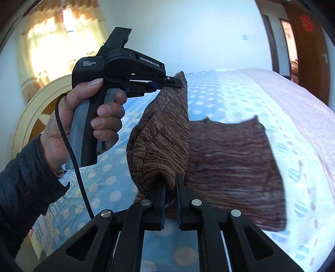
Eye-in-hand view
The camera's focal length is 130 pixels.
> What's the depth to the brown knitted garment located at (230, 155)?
Maybe 198 millimeters.
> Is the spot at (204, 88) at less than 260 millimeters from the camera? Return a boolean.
false
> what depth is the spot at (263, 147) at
I'd say 182 millimeters.
